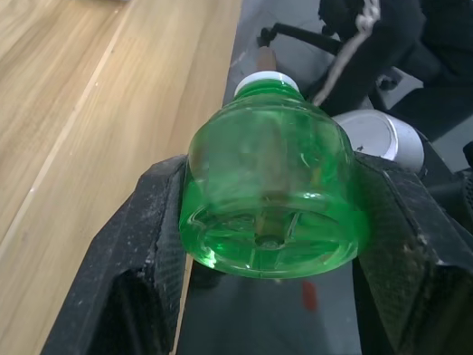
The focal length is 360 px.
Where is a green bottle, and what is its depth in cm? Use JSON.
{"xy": [270, 210], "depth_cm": 7.2}
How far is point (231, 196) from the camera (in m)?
0.072
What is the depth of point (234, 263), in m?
0.089
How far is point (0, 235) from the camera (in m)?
0.182
